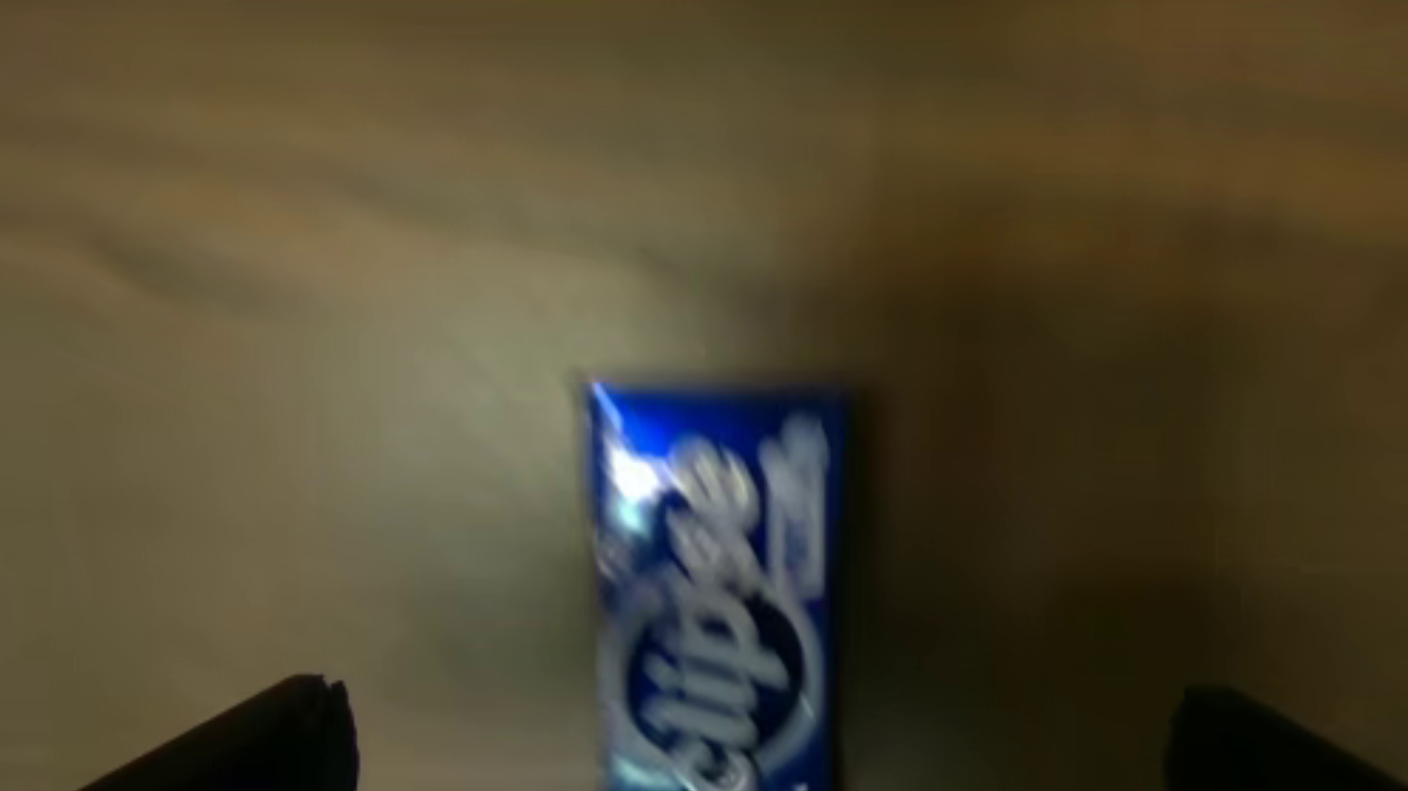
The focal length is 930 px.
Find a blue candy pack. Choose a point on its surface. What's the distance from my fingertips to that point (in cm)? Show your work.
Where the fingertips would meet: pixel (774, 688), depth ~ 9.9 cm
Blue candy pack: pixel (715, 466), depth ~ 13.0 cm
Forward = object depth - fingertip depth = 13.0 - 9.9 = 3.1 cm
Right of the fingertips ~ -0.8 cm
Down from the fingertips ~ -2.2 cm
Total distance = sqrt(forward**2 + right**2 + down**2) = sqrt(3.1**2 + (-0.8)**2 + (-2.2)**2) = 3.9 cm
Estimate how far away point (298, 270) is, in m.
0.157
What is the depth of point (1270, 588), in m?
0.153
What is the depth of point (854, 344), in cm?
15.4
